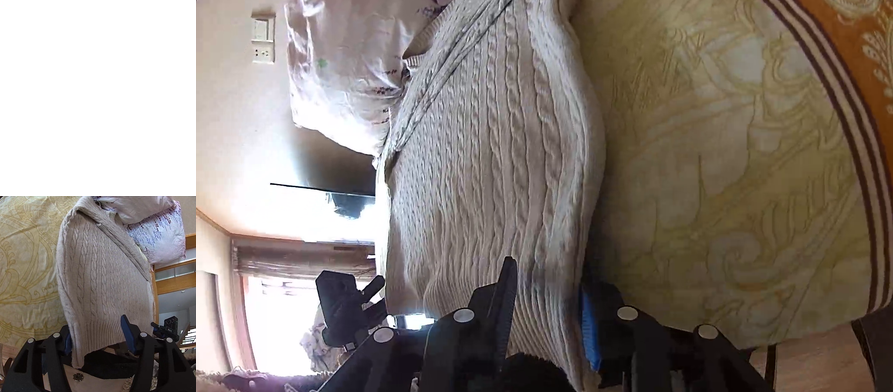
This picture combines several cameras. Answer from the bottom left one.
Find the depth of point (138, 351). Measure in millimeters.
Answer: About 59 millimeters
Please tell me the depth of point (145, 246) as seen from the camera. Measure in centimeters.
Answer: About 43.6 centimeters
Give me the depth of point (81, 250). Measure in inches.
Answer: About 5.5 inches
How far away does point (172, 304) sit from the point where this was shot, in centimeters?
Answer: About 218.6 centimeters
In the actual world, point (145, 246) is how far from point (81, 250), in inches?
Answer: About 18.4 inches
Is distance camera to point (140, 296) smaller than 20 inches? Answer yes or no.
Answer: Yes
